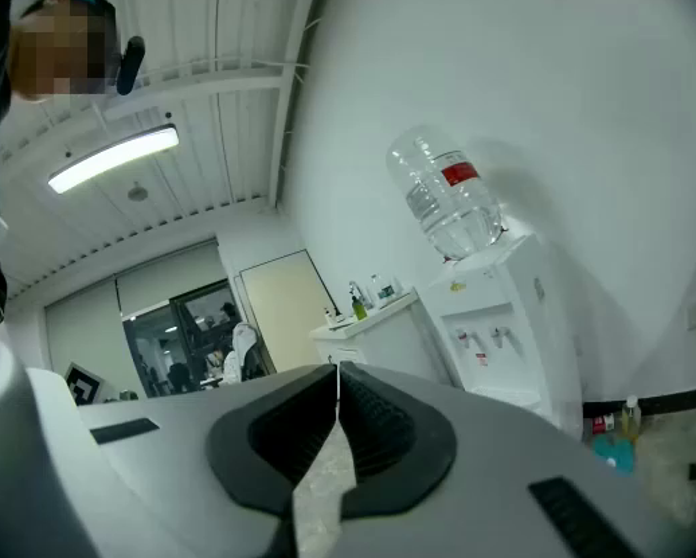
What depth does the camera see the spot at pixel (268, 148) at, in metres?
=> Roughly 2.092 m
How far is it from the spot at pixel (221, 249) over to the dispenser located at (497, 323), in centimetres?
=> Roughly 304.7 cm
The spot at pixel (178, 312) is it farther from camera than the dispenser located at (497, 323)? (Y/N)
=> Y
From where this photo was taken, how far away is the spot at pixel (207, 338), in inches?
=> Roughly 96.6 in
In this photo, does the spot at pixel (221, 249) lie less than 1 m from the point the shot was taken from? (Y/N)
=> N
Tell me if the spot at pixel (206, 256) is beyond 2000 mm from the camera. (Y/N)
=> Y
